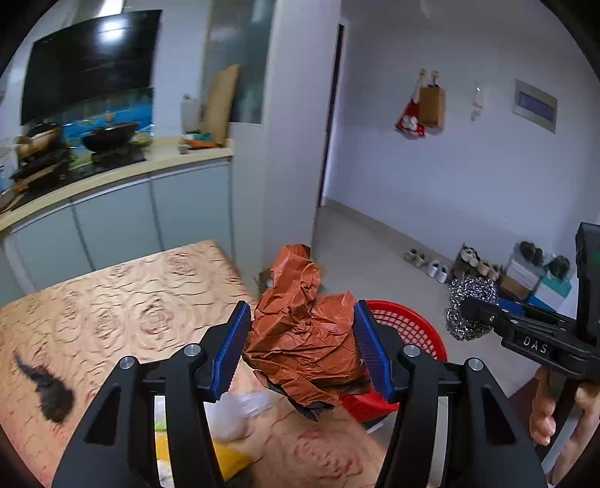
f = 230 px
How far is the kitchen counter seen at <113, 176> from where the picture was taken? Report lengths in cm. 63.1 centimetres.
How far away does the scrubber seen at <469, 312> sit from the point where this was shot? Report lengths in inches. Maybe 6.3 inches.
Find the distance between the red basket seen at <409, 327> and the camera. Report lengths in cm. Approximately 37.3 centimetres.
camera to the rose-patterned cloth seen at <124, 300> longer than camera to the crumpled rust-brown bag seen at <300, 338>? Yes
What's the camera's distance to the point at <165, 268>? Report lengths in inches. Close to 15.4 inches.
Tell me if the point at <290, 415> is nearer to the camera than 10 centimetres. No
